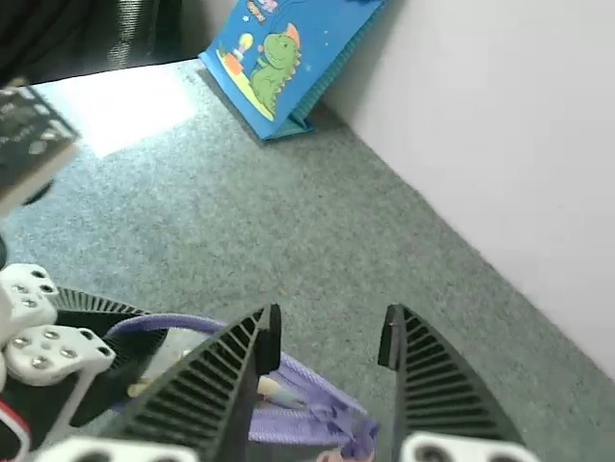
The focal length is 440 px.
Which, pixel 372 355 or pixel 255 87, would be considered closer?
pixel 372 355

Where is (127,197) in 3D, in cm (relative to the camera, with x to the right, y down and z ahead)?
(-19.1, -3.6, 46.5)

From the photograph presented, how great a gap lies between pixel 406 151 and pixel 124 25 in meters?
0.56

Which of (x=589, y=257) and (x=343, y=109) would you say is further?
(x=343, y=109)

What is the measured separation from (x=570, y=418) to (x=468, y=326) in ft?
0.40

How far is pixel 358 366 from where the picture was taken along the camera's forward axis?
410mm

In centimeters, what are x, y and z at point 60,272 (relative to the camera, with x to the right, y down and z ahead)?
(-22.2, 3.7, 39.3)

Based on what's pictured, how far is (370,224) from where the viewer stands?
51.8cm

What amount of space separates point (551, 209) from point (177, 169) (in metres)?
0.41

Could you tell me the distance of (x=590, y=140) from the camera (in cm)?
40.3

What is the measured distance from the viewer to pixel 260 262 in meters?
0.46

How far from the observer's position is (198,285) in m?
0.42

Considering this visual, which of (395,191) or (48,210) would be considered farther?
(395,191)

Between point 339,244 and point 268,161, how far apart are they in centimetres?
14.4

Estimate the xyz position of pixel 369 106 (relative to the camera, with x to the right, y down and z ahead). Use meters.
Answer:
(0.082, -0.165, 0.581)

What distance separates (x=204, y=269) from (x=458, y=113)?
0.32m

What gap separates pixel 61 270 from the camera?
395mm

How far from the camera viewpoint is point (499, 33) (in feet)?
1.40

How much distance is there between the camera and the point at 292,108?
530 millimetres

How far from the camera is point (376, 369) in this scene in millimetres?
411

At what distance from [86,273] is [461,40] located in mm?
437
